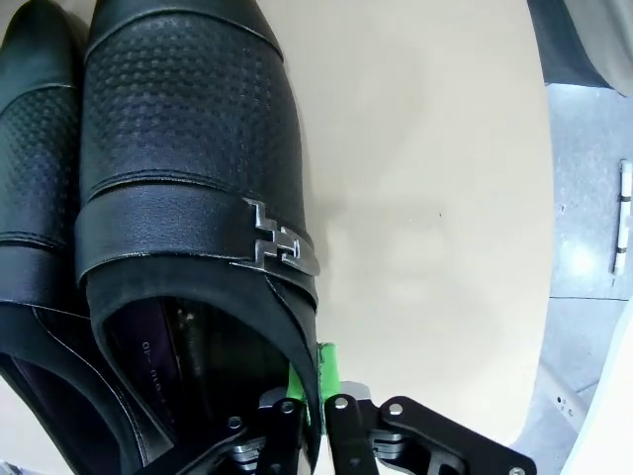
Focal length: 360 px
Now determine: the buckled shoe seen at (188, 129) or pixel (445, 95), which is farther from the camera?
Pixel (445, 95) is the more distant one.
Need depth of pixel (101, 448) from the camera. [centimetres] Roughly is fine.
13 cm, roughly.
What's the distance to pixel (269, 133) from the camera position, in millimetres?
Pixel (269, 133) sits about 114 mm away.
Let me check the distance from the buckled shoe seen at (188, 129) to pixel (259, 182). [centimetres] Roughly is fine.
Around 3 cm.
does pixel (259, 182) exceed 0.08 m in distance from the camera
yes
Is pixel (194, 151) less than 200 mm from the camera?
yes
